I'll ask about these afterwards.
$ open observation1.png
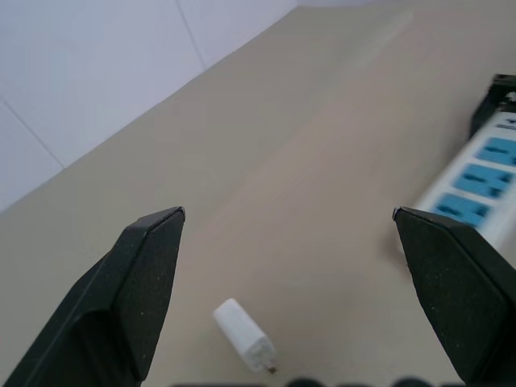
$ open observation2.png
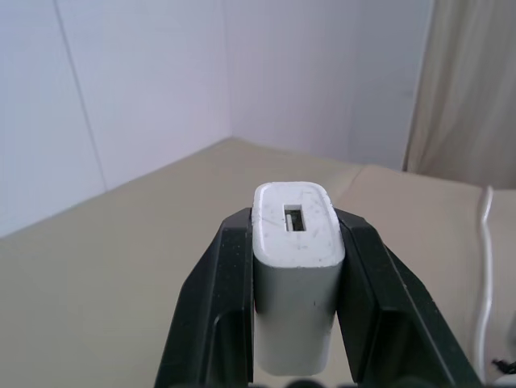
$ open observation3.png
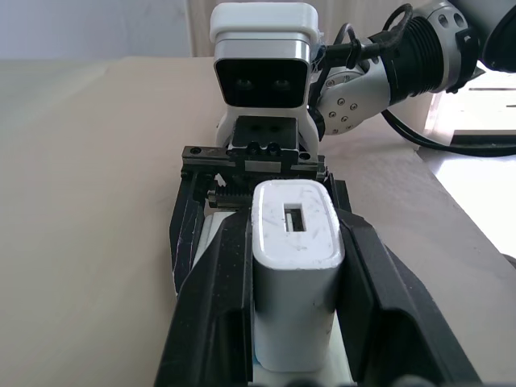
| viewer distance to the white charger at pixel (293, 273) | 0.071 metres |
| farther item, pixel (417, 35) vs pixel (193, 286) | Pixel (417, 35) |
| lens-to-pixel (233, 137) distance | 0.166 metres |
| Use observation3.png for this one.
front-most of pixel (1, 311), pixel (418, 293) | Pixel (418, 293) |
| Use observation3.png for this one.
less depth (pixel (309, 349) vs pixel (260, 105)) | Pixel (309, 349) |
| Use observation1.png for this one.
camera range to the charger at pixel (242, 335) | 0.227 metres |
